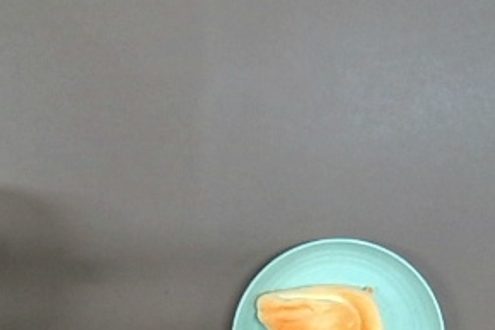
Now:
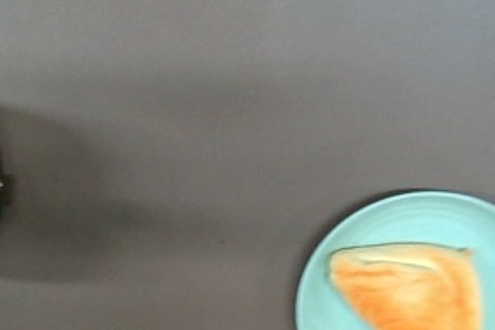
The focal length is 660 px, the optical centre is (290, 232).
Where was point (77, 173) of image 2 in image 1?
[44, 238]
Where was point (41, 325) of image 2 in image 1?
out of view
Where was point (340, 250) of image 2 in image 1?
[265, 293]
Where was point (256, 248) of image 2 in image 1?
[195, 296]
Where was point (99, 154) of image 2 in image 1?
[63, 221]
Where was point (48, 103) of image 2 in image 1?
[22, 180]
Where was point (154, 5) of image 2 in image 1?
[111, 102]
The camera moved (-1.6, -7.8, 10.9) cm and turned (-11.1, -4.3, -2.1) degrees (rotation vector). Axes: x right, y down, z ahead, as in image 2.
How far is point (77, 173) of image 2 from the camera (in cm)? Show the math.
In image 1: (44, 238)
Lens distortion: small
Without the rotation = (44, 238) rotated by (11.1, 4.3, 2.1) degrees = (97, 102)
Disparity in y = 102 - 173 = -71 px
Pixels from centre = 102 - 232 = -130 px
Depth = (focal length * move down - pixels from centre * move ahead) / disparity = (660 * (-7.8) - (-130) * 10.9) / (-71) = (-5148 - (-1417)) / (-71) = -3731 / (-71) = 52.5 cm
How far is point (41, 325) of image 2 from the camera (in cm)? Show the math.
In image 1: out of view, so can't triangulate
Estimated depth: about 56.7 cm
